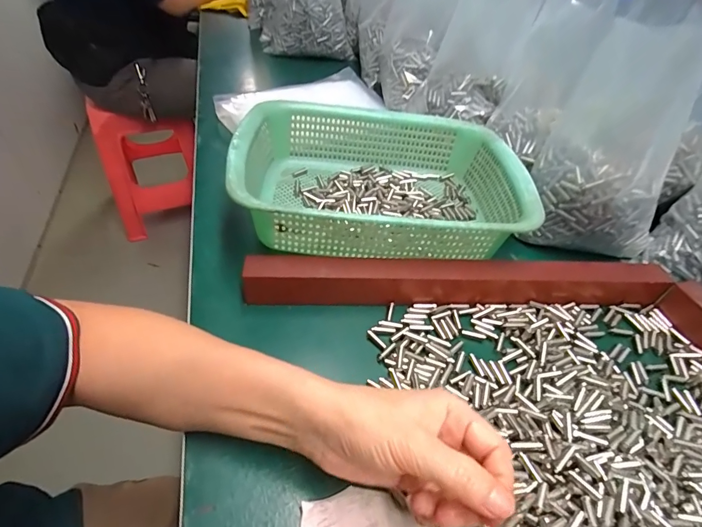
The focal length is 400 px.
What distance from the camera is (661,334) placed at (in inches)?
14.53

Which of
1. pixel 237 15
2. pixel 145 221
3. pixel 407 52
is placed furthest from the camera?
pixel 145 221

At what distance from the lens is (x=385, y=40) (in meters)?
0.67

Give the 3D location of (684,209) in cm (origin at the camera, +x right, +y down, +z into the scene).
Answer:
(35.3, -5.8, 41.9)

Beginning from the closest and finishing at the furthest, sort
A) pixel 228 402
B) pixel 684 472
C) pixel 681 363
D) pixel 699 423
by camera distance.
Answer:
pixel 228 402, pixel 684 472, pixel 699 423, pixel 681 363

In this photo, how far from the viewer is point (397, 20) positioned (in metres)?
0.64

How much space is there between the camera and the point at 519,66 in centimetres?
48.0

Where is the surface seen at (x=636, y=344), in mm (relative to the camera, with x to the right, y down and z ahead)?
(261, 74, 362)

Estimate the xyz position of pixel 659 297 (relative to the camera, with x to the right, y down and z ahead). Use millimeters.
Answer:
(306, 33, 393)

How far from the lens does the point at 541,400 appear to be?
1.003 ft

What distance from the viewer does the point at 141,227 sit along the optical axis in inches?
56.16

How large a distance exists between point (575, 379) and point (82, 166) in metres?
1.55

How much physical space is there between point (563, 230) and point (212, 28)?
0.90 m

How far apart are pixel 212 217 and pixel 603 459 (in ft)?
1.35

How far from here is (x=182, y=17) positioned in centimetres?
99.1

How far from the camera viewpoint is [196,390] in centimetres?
25.0

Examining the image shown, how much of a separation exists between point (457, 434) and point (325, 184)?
0.34 meters

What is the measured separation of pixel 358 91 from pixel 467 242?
1.447 ft

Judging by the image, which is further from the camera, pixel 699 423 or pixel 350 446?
pixel 699 423

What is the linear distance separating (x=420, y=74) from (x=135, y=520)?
26.80 inches

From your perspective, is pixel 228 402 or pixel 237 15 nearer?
pixel 228 402

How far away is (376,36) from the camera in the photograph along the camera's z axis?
2.336 feet

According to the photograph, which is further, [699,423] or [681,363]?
[681,363]
